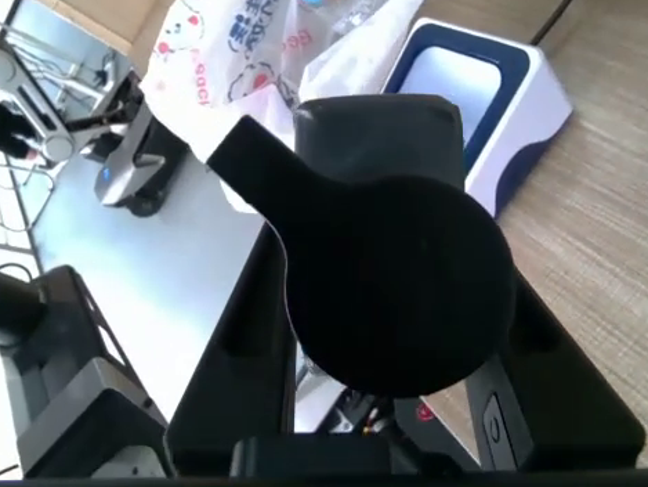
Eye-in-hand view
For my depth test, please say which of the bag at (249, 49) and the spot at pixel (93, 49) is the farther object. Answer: Probably the spot at pixel (93, 49).
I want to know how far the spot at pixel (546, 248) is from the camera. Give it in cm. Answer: The camera is 27cm from the spot at pixel (546, 248).
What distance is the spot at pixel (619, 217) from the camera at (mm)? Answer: I'd estimate 247mm.
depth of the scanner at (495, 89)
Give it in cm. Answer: 24cm from the camera.
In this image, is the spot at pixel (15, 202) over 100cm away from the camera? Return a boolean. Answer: true
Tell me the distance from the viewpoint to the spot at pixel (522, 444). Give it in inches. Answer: The camera is 3in from the spot at pixel (522, 444).
